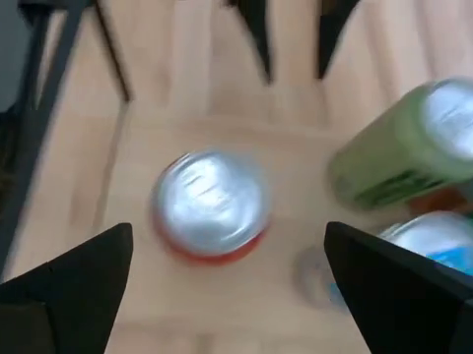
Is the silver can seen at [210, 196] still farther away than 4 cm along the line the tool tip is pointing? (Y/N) Y
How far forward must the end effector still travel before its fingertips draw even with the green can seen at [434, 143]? ~8.9 cm
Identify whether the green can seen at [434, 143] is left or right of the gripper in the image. right
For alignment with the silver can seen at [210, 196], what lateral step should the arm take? left 0.7 cm
